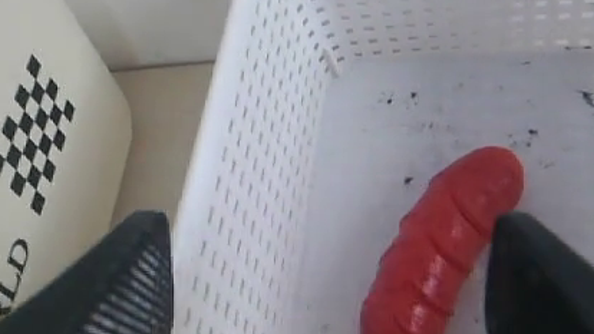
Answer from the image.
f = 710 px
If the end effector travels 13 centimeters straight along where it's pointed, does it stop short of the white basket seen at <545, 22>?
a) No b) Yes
b

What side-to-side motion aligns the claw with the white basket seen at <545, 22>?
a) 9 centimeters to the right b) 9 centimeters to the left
a

